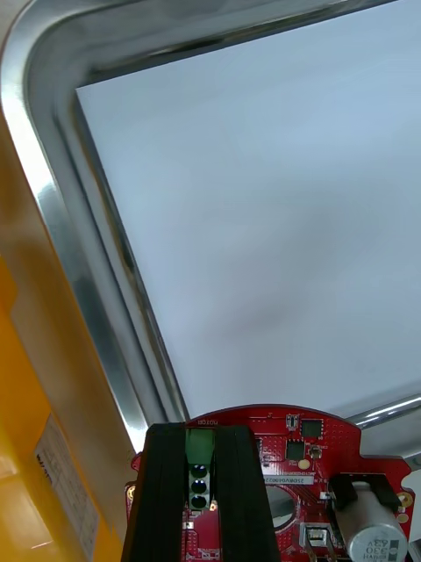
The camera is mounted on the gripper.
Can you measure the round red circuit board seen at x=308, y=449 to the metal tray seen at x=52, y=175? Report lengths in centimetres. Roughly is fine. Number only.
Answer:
13
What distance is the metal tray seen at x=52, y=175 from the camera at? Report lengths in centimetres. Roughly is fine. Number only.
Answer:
13
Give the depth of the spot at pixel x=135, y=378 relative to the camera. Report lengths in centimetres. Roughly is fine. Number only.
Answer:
16
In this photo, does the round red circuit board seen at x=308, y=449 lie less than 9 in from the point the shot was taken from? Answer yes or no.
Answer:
yes
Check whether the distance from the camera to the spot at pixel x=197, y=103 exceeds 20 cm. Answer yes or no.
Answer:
no
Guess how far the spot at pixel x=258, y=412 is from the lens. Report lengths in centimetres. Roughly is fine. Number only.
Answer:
11
